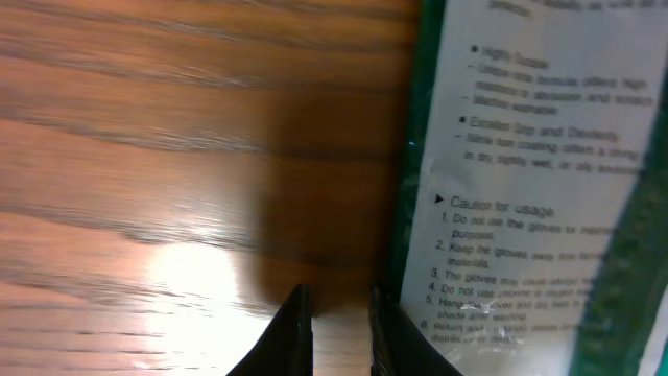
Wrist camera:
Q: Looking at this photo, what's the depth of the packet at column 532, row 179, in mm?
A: Roughly 79 mm
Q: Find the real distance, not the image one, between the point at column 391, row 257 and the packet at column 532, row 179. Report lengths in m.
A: Roughly 0.039 m
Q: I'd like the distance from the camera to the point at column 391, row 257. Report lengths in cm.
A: Roughly 8.8 cm
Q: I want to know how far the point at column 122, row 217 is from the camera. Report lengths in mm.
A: Roughly 91 mm
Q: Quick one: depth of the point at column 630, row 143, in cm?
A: Roughly 7.7 cm
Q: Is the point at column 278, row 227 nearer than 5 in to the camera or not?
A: Yes
